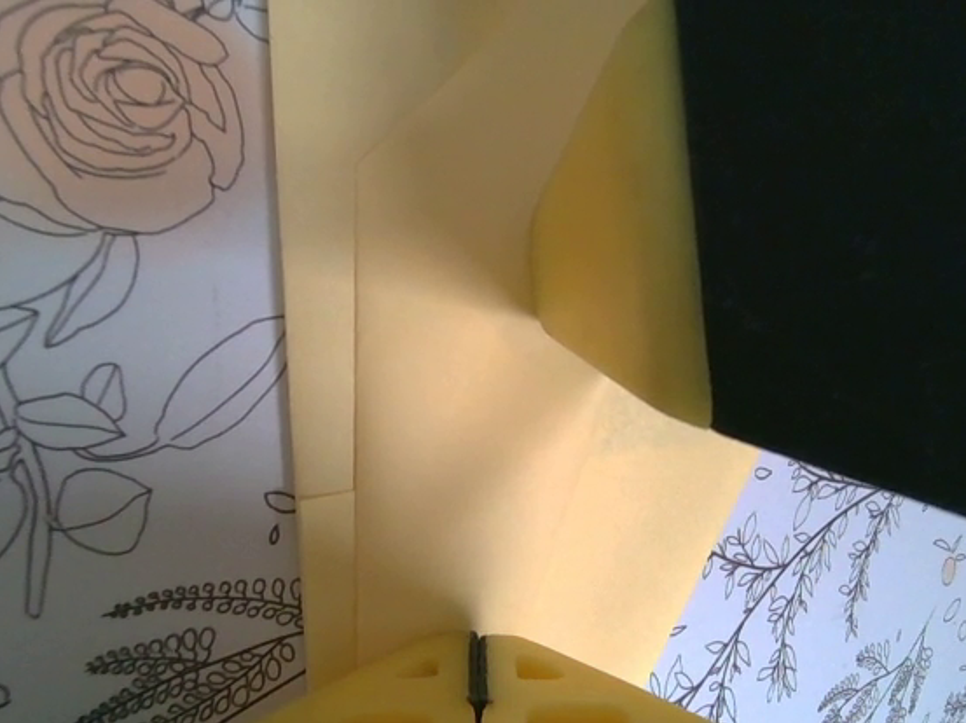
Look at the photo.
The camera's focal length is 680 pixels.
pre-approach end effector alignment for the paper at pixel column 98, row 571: 40 mm left and 27 mm up
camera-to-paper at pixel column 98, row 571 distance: 71 mm
